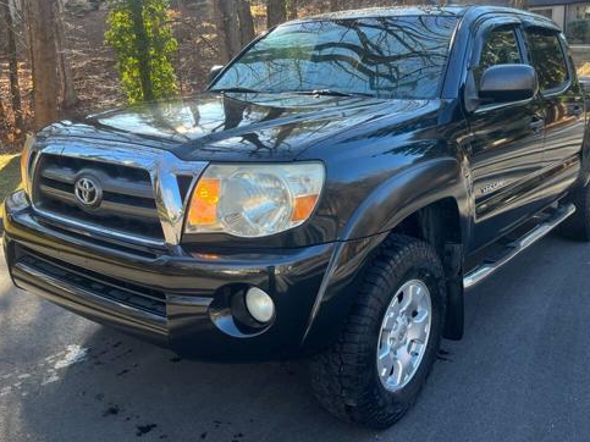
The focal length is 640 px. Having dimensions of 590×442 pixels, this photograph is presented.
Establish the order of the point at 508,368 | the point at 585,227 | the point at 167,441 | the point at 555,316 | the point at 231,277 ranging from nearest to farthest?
the point at 231,277, the point at 167,441, the point at 508,368, the point at 555,316, the point at 585,227

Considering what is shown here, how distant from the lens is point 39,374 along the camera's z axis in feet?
11.6

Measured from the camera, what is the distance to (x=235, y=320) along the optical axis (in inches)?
99.2

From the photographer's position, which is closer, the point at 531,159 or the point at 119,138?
the point at 119,138

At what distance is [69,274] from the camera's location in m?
2.95

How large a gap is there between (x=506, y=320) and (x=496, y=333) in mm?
229

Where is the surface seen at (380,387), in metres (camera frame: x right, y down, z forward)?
(0.38, 0.74, 2.85)

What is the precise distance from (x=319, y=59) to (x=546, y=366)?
2.25 metres

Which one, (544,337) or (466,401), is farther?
(544,337)

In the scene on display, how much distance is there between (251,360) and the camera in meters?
2.57

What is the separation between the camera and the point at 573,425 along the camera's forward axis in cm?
303

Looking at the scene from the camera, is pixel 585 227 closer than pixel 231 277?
No

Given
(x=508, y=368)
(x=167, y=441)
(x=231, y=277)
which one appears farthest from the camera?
(x=508, y=368)

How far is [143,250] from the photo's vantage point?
259cm

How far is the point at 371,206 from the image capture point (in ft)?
8.71

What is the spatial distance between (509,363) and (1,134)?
18785 millimetres

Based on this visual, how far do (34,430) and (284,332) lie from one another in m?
1.39

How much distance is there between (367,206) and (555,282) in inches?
112

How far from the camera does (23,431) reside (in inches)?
118

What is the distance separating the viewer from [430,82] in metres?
3.48

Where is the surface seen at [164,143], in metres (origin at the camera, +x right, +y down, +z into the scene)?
(-0.54, -0.32, 2.66)

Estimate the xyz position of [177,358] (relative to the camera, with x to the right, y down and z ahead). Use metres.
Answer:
(-0.67, 0.78, 3.68)

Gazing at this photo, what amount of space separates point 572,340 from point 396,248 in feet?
5.74
